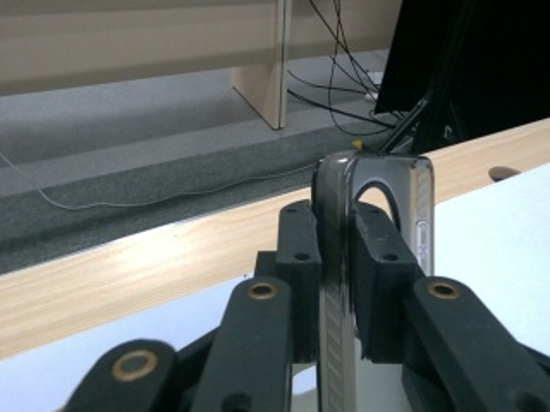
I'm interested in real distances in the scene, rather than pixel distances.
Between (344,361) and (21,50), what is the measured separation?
1474mm

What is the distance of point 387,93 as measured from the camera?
147.6 cm

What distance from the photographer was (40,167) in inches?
61.58

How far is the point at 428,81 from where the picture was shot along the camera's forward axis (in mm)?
1395

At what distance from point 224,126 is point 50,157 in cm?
74.7

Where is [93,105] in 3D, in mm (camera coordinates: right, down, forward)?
(-929, -518, 1973)

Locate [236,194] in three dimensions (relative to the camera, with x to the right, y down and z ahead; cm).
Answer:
(-14.4, -4.3, 143.1)

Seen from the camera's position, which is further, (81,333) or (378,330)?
(81,333)

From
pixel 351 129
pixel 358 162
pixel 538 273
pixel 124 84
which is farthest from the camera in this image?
pixel 124 84

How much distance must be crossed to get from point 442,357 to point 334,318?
4.8 cm

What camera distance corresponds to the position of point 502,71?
116.5cm

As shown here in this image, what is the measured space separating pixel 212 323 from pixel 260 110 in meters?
1.698

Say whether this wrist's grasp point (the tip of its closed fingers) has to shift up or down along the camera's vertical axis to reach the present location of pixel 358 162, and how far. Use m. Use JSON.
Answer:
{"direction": "up", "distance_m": 0.021}

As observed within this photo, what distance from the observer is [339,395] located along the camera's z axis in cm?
10.2

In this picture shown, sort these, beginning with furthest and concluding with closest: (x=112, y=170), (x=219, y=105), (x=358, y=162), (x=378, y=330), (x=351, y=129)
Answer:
(x=219, y=105) > (x=351, y=129) > (x=112, y=170) > (x=358, y=162) > (x=378, y=330)

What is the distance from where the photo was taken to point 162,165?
5.158 ft

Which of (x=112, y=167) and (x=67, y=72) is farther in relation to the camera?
(x=112, y=167)

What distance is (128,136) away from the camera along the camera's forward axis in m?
1.743

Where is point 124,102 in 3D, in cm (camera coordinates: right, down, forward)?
(-78.7, -54.7, 200.8)

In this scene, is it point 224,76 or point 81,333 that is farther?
point 224,76

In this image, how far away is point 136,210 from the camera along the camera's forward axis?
1.371 metres

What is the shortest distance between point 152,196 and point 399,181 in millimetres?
1399

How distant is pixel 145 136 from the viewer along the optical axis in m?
1.743

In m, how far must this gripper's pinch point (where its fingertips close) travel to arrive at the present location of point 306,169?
1.461

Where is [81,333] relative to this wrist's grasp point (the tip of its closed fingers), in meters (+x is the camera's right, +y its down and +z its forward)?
(-0.148, 0.080, 0.149)

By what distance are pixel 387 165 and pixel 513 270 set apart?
26.2cm

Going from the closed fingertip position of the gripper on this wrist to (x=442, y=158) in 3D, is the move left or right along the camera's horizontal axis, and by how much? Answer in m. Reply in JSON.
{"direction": "right", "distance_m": 0.197}
